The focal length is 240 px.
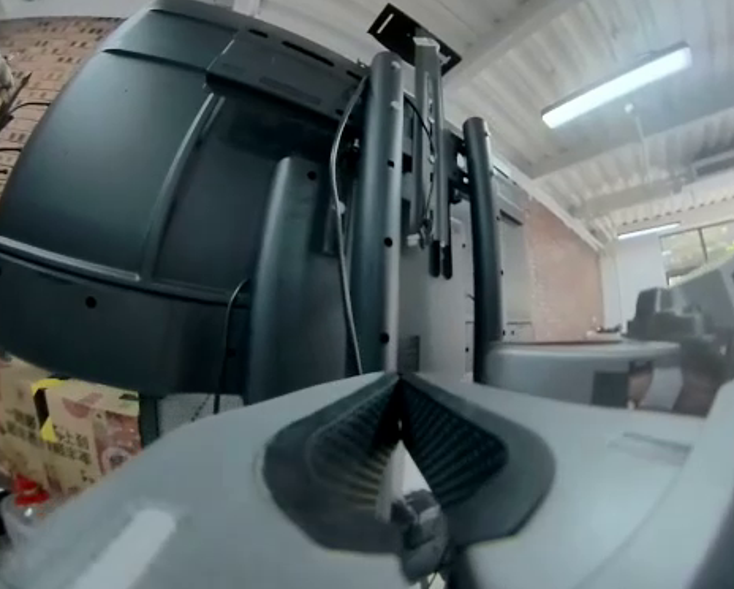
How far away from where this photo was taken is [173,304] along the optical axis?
0.22m

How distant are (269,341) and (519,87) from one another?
93.35 inches

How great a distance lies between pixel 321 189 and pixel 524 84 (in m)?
2.20

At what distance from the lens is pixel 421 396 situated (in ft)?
0.32

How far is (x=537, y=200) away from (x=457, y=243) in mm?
2956

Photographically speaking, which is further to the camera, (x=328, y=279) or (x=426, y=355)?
(x=426, y=355)

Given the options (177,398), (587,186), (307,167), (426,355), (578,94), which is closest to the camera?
(177,398)

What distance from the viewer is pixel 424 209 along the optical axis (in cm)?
31.1

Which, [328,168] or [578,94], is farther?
[578,94]

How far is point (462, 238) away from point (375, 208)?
26.3 cm

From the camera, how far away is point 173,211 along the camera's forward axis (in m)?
0.23

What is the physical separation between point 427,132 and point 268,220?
291mm

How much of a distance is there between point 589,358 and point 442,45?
754 millimetres

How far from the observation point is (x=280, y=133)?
0.29 meters

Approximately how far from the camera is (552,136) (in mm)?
1700

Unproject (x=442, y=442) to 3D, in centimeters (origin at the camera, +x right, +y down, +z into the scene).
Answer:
(2.8, 5.8, 8.4)

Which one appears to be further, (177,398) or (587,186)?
(587,186)

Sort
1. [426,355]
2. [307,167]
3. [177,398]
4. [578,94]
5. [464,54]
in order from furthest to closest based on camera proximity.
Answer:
[464,54]
[578,94]
[426,355]
[307,167]
[177,398]

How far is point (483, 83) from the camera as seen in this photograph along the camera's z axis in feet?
4.25

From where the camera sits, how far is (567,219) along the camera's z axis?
9.374ft

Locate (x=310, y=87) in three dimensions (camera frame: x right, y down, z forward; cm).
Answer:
(-7.8, -26.0, 23.4)

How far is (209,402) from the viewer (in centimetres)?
22.9

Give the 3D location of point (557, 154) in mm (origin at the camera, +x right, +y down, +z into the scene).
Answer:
(2151, -1514, 1916)
